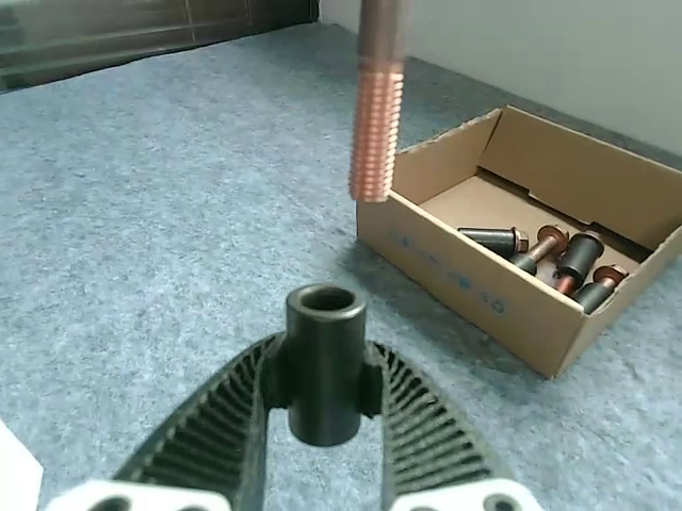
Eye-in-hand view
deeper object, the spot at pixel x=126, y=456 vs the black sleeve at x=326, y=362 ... the spot at pixel x=126, y=456
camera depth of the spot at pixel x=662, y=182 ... 29.2 centimeters
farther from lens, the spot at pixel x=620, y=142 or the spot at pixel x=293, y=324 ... the spot at pixel x=620, y=142
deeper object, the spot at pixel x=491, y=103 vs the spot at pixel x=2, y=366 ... the spot at pixel x=491, y=103
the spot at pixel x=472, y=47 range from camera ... 53.5 centimeters
